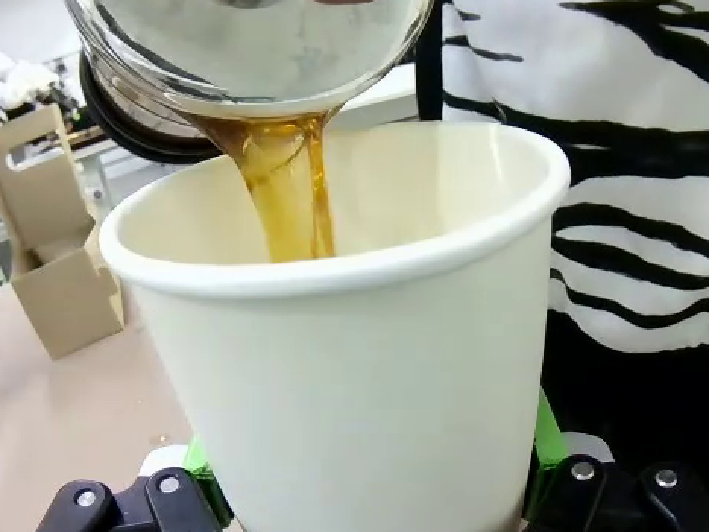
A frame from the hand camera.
farthest of the white paper cup seen at <359, 361> and the spot at pixel <111, 351>: spot at pixel <111, 351>
depth order the spot at pixel <234, 215> vs the spot at pixel <451, 447> - farther: spot at pixel <234, 215>
depth at the spot at pixel <419, 461> (millimeters): 76
the spot at pixel <302, 295> vs the spot at pixel <181, 509> farther: spot at pixel <181, 509>
